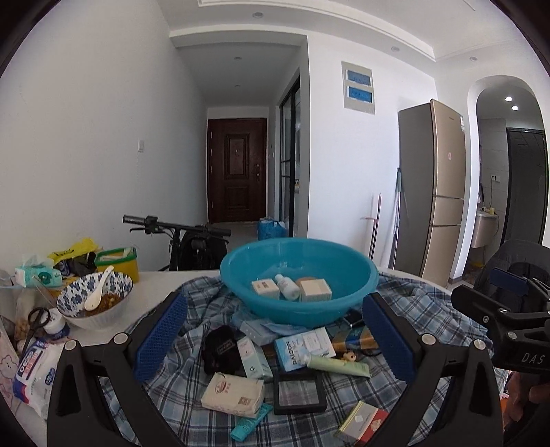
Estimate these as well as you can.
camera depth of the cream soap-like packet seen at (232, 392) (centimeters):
22.2
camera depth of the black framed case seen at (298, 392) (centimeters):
24.8
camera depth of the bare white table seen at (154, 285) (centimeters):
54.4
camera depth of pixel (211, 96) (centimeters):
336.9
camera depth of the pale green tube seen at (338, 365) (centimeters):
26.8
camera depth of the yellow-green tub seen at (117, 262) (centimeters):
48.0
